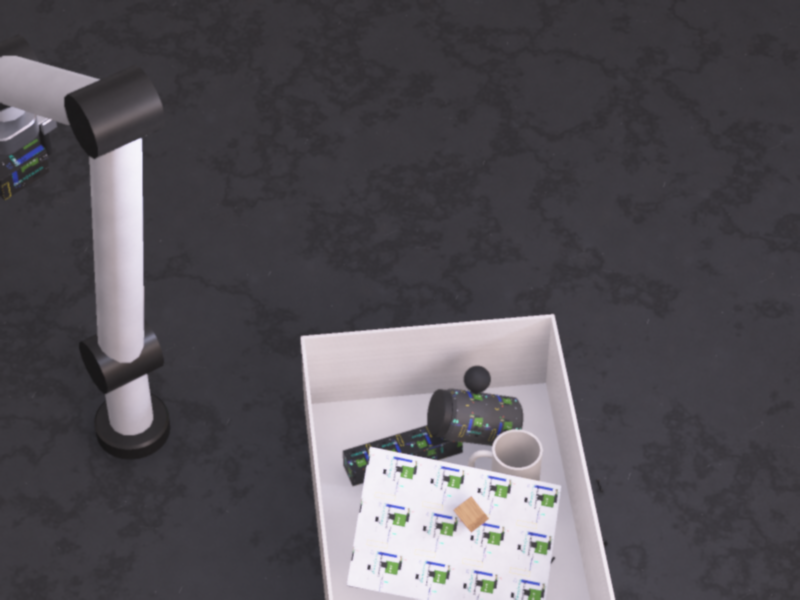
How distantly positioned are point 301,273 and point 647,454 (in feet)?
2.233

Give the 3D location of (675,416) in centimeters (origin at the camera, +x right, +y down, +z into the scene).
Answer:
(44.5, 18.8, 338.3)

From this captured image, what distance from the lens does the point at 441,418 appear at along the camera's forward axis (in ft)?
10.601

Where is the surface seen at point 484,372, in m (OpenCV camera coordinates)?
(0.131, 0.113, 3.252)

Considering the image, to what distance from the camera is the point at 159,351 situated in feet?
10.481

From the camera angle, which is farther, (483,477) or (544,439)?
(544,439)

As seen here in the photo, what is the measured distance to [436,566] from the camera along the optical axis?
3.095 m

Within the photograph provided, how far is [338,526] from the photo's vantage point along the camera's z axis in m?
3.238

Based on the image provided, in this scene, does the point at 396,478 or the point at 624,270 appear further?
the point at 624,270

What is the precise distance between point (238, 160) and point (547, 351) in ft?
2.425

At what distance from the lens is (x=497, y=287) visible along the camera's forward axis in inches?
140.27

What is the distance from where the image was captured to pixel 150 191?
370.9 cm

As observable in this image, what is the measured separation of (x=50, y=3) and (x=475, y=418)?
1352mm

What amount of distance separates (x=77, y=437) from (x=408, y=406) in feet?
1.750

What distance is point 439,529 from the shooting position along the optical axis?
3112 millimetres

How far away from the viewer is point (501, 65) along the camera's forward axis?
12.871 ft

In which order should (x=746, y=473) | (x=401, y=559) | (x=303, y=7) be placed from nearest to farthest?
(x=401, y=559) < (x=746, y=473) < (x=303, y=7)
